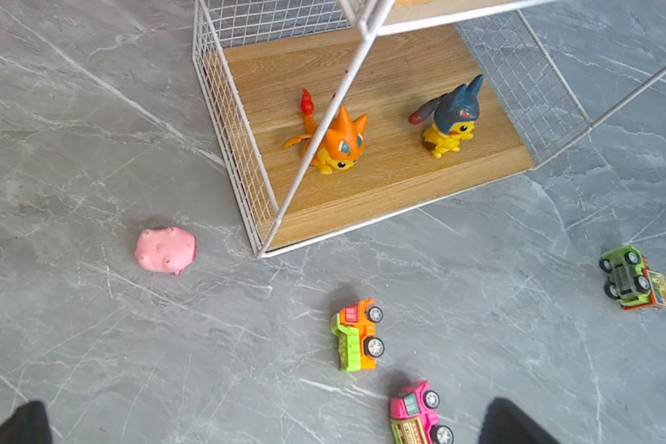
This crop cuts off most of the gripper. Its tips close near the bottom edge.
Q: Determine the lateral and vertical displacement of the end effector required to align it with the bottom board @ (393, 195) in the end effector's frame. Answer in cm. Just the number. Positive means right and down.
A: 11.5, 10.7
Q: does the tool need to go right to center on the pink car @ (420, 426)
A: Yes
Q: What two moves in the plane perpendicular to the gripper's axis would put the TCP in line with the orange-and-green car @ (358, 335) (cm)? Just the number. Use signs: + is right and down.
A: 6.9, 15.8
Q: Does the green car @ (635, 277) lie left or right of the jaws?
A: right
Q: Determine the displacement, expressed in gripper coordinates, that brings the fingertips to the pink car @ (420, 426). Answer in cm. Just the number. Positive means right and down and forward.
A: 10.7, 19.7, 13.8
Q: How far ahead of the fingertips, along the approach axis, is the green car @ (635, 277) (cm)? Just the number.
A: 24.3
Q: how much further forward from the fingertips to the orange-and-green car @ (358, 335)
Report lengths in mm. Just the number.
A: 179
